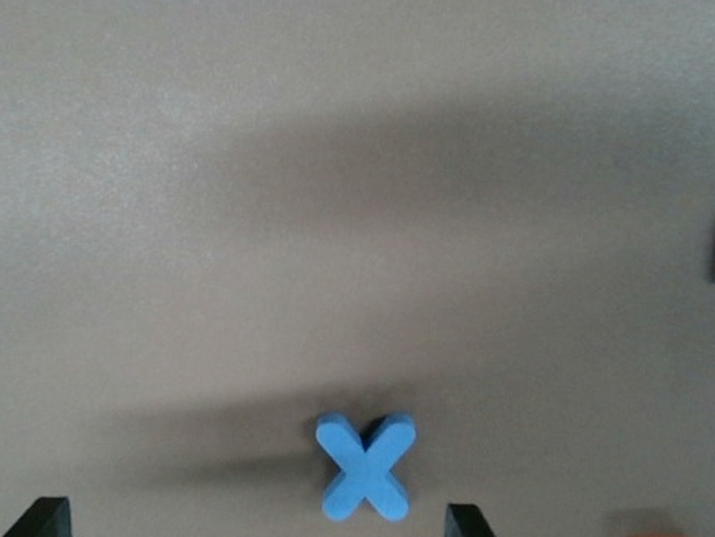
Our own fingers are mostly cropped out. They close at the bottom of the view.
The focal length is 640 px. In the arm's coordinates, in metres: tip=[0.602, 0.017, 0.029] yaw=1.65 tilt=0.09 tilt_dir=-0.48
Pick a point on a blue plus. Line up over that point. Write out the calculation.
Blue plus: pixel (364, 478)
Where the gripper would land: (270, 474)
Error right in the image: about 0.029 m
Error up in the image: about 0.003 m
Image right, in the arm's axes = (cos(yaw), sin(yaw)) = (cos(1.65), sin(1.65)) = (-0.079, 0.997)
Image up, in the arm's axes = (-sin(yaw), cos(yaw)) = (-0.997, -0.079)
Move = error right * image right + error up * image up = 0.029 * (-0.079, 0.997) + 0.003 * (-0.997, -0.079) = (-0.005, 0.029) m
Target = tip + move = (0.602, 0.017) + (-0.005, 0.029) = (0.597, 0.046) m
Distance to move = sqrt((-0.005)^2 + 0.029^2) = 0.029 m
Lined up already (within 0.02 m)? 0.029 >= 0.02, so no
